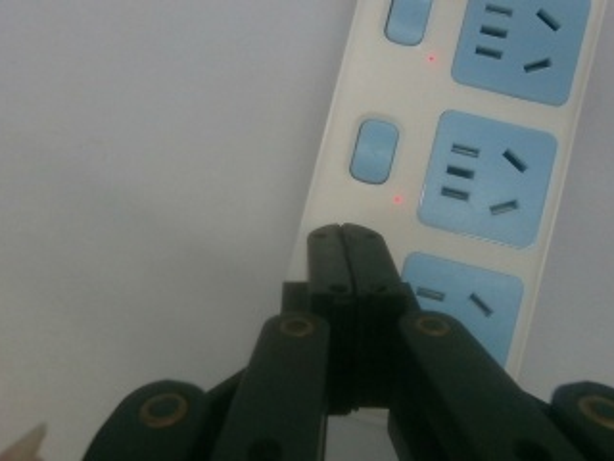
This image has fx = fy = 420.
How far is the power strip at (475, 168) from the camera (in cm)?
12.0
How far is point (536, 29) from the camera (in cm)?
11.9
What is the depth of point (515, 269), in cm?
11.7
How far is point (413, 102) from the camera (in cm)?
12.1
